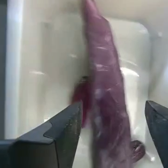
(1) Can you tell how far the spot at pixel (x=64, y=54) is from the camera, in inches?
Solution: About 6.7 inches.
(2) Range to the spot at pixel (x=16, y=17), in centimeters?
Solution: About 16.7 centimeters.
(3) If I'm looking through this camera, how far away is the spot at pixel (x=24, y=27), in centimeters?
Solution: About 16.6 centimeters.
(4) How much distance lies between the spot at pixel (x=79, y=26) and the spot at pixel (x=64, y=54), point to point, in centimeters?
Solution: About 3.5 centimeters.
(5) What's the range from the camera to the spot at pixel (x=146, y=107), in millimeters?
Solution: About 103 millimeters.
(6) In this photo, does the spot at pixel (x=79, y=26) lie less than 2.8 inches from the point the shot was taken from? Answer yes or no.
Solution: No.
